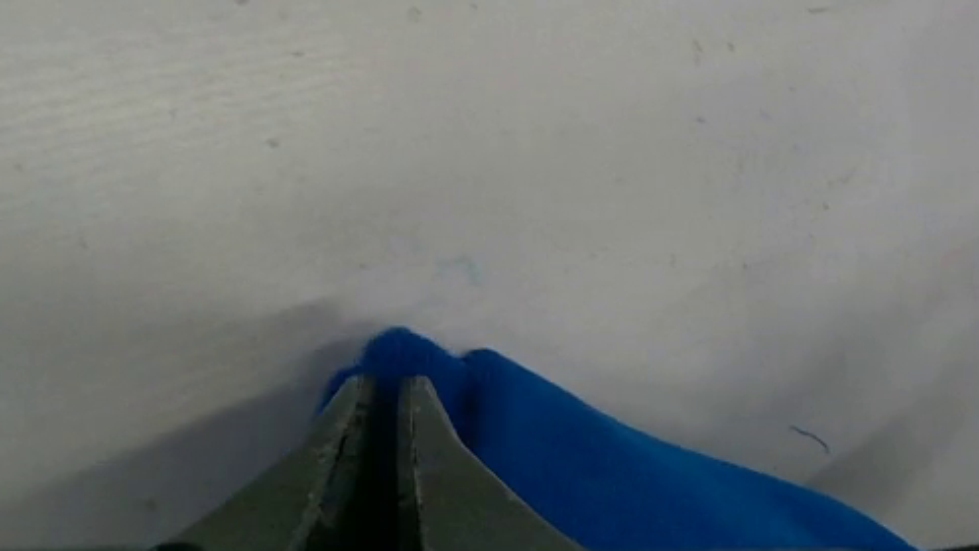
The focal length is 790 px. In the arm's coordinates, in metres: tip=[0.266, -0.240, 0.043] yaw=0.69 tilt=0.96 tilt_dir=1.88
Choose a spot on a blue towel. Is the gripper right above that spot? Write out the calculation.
Blue towel: at (626, 491)
Spot straight below the gripper: (322, 370)
Error right in the image: about 0.053 m
Error up in the image: about -0.024 m
Image right, in the arm's axes = (cos(yaw), sin(yaw)) = (cos(0.69), sin(0.69)) = (0.771, 0.637)
Image up, in the arm's axes = (-sin(yaw), cos(yaw)) = (-0.637, 0.771)
Move = error right * image right + error up * image up = 0.053 * (0.771, 0.637) + (-0.024) * (-0.637, 0.771) = (0.056, 0.015) m
Target = tip + move = (0.266, -0.240) + (0.056, 0.015) = (0.322, -0.225) m
Distance to move = sqrt(0.056^2 + 0.015^2) = 0.058 m
Lined up (within 0.02 m)? 0.058 >= 0.02, so no
